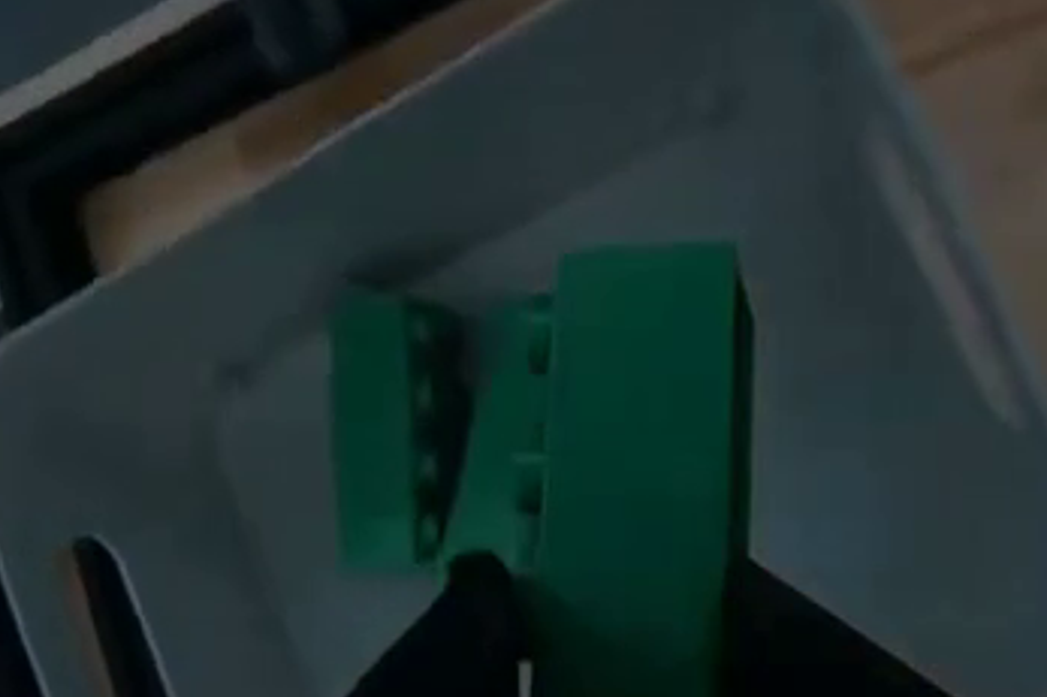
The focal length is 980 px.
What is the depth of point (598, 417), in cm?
10.0
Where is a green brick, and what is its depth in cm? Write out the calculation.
Position in the image: (644, 493)
Edge pixels: (537, 552), (726, 567)
Size in pixels = √((726 − 537)² + (567 − 552)²) = 190 px
Physical size ≈ 1.9 cm
Depth = focal length × physical size ÷ size in pixels = 980 × 1.9 ÷ 190 = 9.8 cm
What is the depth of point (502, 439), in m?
0.219
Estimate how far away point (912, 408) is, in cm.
22.3
